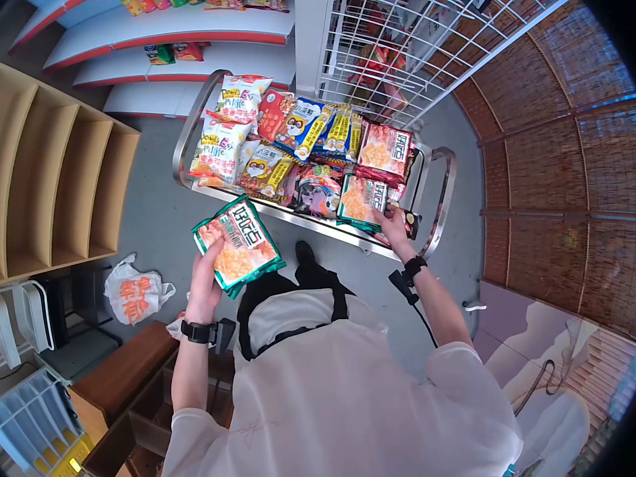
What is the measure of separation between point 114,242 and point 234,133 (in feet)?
4.716

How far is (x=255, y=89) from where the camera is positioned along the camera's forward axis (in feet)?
1.727

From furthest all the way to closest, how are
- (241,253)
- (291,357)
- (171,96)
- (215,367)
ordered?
(171,96) > (215,367) > (241,253) > (291,357)

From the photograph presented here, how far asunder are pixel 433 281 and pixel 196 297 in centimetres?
45.1

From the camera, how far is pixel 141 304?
1.281 meters

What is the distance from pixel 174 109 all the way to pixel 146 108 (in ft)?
0.899

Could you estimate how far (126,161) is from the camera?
117.1 cm

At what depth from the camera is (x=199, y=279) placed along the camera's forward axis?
0.376m

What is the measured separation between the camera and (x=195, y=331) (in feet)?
1.201

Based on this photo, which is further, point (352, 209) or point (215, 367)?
point (215, 367)

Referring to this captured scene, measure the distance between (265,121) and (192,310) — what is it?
1.632ft

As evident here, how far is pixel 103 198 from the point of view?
1.064m

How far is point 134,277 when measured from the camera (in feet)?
4.588

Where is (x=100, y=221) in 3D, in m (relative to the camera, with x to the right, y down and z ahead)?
(-1.367, -0.109, 1.086)

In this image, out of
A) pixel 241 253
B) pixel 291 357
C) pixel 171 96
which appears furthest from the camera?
pixel 171 96

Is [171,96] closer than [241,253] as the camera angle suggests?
No

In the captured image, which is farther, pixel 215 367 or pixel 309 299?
pixel 215 367

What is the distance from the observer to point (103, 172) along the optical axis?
996mm

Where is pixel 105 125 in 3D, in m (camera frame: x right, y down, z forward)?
(-1.171, -0.653, 0.865)

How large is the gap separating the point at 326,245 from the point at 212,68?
110.9cm

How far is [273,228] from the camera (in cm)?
139.1

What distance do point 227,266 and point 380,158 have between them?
0.434 metres

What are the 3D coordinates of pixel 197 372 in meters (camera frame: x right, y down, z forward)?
(-0.209, 0.243, 0.349)
